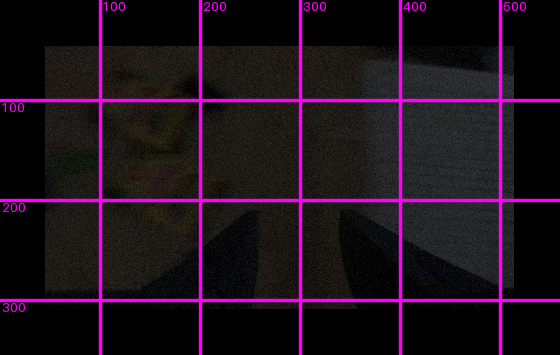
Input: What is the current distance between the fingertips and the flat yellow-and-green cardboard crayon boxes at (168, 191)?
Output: 10.2 inches
